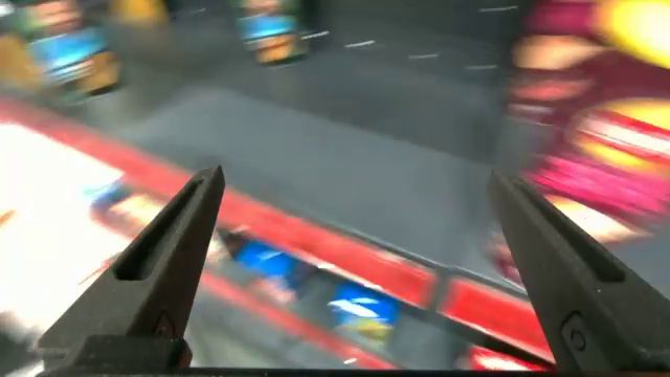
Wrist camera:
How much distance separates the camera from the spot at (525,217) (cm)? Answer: ~9.9 cm
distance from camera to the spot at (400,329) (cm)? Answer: ~62.4 cm
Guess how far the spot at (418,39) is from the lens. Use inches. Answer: ~20.0 in
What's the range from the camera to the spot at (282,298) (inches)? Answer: ~24.5 in
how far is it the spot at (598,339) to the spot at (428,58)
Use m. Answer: ~0.471 m
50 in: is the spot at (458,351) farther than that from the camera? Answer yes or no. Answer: No
